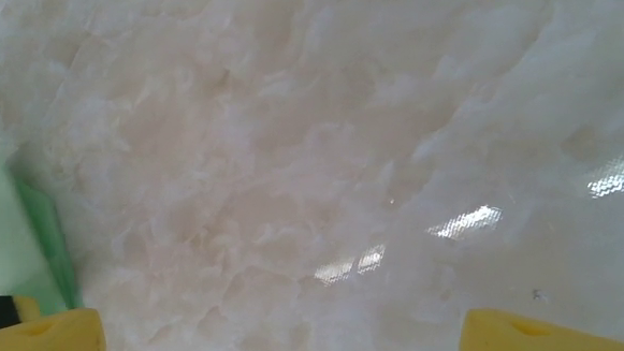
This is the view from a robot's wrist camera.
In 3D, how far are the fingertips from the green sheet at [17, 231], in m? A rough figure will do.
0.30 meters
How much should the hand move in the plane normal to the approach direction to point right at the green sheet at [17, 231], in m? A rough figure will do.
0.20 meters left; 0.11 meters down
